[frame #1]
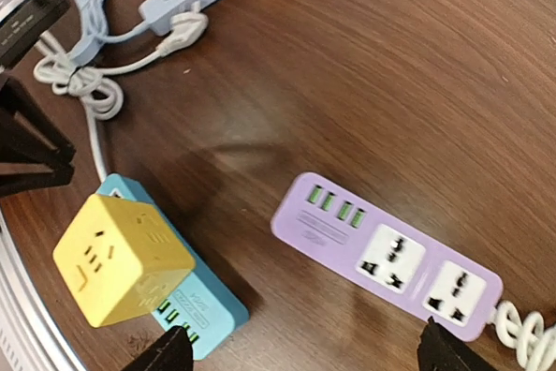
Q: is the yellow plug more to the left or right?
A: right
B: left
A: B: left
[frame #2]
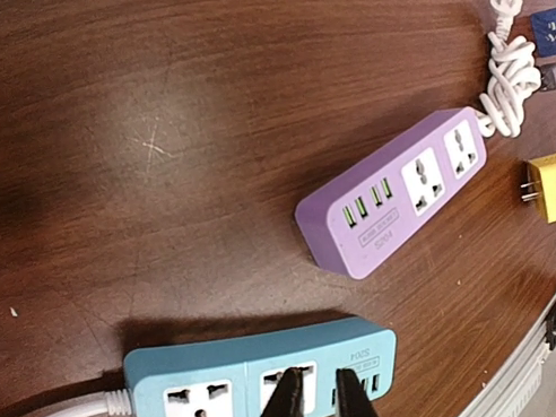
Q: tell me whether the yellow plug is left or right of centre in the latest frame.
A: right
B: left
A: A: right
